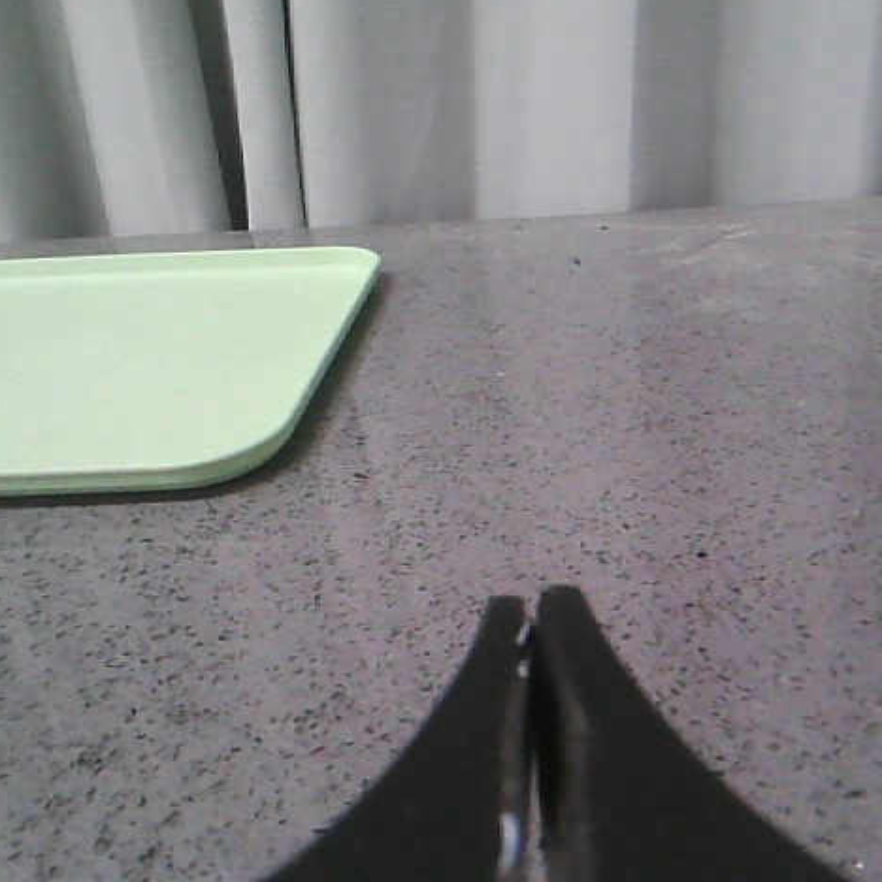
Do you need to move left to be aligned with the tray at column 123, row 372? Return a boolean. true
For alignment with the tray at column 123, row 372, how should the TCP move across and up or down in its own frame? 18.7 cm to the left and 6.1 cm down
